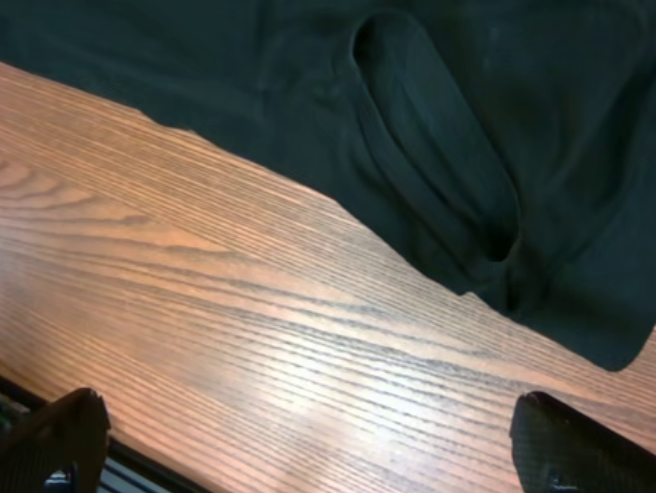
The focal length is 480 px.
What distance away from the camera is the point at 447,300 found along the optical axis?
29.7 centimetres

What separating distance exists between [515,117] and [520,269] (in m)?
0.085

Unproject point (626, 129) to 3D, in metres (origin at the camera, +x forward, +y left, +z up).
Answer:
(0.248, -0.153, 0.060)

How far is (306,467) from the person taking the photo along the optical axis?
13.92 inches

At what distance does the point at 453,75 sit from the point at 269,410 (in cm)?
26.0

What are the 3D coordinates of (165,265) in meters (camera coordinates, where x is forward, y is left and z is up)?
(0.352, 0.122, -0.014)

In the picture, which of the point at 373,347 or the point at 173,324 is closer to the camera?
the point at 373,347

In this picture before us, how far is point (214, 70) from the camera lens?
30.5 centimetres

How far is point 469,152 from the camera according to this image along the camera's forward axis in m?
0.272

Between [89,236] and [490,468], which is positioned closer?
[490,468]

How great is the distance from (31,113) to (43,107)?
13mm

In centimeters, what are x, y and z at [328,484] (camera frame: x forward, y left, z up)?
(35.1, 0.0, -17.6)

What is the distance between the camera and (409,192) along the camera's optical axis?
287 mm

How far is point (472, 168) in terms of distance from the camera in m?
0.273

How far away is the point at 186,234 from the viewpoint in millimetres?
341

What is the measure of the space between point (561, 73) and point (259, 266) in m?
0.215

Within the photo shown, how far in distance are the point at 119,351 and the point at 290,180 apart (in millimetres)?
210

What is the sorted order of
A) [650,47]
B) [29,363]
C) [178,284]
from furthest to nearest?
[29,363] > [178,284] > [650,47]

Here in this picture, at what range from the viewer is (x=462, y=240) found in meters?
0.281

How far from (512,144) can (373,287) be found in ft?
0.389

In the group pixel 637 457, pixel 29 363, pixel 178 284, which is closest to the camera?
pixel 637 457

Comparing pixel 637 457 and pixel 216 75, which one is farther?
pixel 216 75

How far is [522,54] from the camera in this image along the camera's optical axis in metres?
0.255
